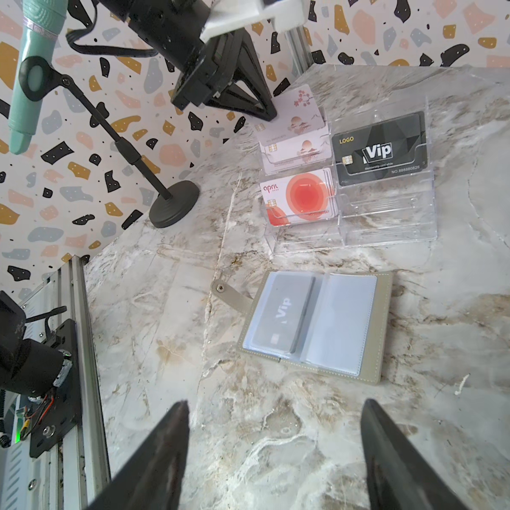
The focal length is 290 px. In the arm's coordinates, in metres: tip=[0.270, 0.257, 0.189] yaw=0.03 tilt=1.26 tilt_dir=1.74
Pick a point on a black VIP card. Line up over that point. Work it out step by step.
Black VIP card: pixel (378, 151)
Where the gripper would land: (367, 489)
Gap right in the image ≈ 0.081 m
Gap up in the image ≈ 0.257 m
Image right, in the arm's axes = (cos(yaw), sin(yaw)) = (cos(0.03), sin(0.03)) = (1.000, 0.030)
Image up, in the arm's axes = (-sin(yaw), cos(yaw)) = (-0.030, 1.000)
Move = gap right × image right + gap up × image up = 0.081 × (1.000, 0.030) + 0.257 × (-0.030, 1.000) = (0.073, 0.259) m
New position = tip + move = (0.270, 0.257) + (0.073, 0.259) = (0.343, 0.516) m
Length of the move = √(0.073² + 0.259²) = 0.269 m
Lined up before the move (within 0.02 m)? 0.269 ≥ 0.02, so no
